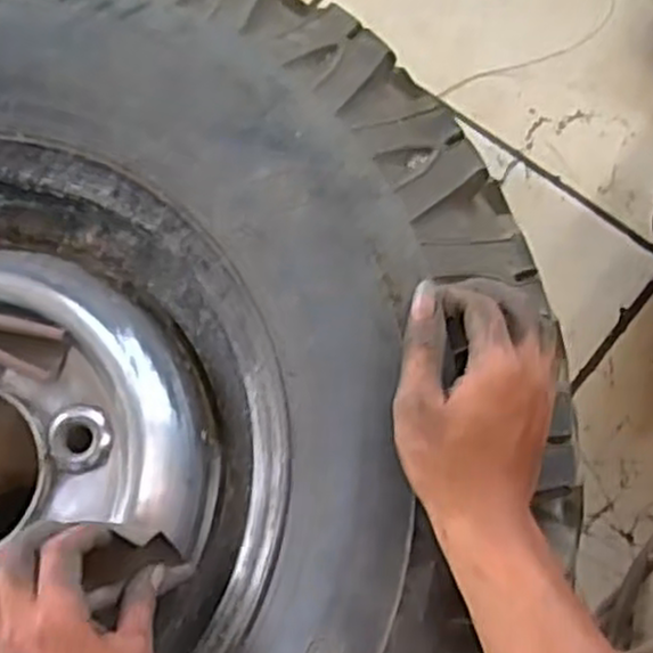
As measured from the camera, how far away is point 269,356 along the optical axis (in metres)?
0.531

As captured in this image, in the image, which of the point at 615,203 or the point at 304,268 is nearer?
the point at 304,268

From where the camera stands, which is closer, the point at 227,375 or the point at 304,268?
the point at 304,268

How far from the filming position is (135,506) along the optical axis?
53.7cm

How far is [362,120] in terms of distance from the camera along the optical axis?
53.5 centimetres

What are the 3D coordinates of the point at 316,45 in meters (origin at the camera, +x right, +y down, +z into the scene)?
(-0.005, -0.177, 0.557)

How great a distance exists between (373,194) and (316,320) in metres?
0.084

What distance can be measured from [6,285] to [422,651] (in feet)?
1.169

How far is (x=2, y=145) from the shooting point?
595 millimetres

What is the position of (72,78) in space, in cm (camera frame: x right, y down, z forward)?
(-15.8, -15.5, 56.6)

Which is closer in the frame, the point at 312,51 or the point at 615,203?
the point at 312,51

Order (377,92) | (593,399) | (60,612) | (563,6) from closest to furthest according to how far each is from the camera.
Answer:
(60,612), (377,92), (593,399), (563,6)

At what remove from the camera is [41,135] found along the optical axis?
1.924ft

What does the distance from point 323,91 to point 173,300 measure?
0.176m

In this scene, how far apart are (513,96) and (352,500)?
42.1 cm

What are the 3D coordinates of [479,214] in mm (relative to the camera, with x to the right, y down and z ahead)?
(98, -71, 542)

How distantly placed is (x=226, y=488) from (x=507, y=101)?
1.353ft

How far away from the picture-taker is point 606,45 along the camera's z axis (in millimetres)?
727

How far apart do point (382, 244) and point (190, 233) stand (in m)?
0.132

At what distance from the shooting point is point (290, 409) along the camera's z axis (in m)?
0.517

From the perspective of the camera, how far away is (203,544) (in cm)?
55.4

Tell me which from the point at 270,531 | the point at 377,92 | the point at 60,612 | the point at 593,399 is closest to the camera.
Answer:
the point at 60,612

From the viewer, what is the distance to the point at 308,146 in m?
0.529
